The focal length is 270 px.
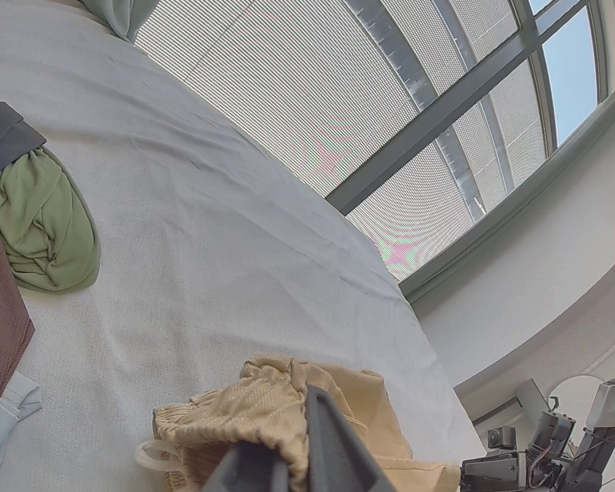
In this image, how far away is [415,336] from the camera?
1.046 meters

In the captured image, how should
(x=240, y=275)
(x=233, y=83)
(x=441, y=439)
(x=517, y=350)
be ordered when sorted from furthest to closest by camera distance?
(x=517, y=350), (x=233, y=83), (x=441, y=439), (x=240, y=275)

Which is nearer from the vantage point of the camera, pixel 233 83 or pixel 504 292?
pixel 233 83

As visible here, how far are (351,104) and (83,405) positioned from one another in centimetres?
142.9

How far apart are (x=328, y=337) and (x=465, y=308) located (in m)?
1.794

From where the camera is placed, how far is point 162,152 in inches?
17.46

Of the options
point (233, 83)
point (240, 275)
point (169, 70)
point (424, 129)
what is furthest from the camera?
point (424, 129)

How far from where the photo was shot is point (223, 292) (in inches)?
13.80

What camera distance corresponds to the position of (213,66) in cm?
94.4

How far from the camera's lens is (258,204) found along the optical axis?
0.649 m

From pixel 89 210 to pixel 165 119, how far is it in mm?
387

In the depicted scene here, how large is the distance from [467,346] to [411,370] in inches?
54.21

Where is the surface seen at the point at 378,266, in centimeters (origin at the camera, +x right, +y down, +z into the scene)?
(36.9, 10.3, 139.0)

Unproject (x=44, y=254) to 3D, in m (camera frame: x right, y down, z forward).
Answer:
(-0.214, 0.007, 0.165)

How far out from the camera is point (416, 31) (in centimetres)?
106.6

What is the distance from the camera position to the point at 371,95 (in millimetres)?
1245

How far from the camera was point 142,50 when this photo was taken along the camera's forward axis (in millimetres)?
797

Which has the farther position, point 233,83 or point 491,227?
point 491,227

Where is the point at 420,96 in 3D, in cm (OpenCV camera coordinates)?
(61.8, -80.7, 131.9)

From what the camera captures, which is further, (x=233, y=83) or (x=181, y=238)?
(x=233, y=83)

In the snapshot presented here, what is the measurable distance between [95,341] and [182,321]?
0.320 feet

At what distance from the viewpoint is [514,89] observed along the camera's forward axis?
1299mm

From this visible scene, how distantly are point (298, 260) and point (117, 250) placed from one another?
0.404m
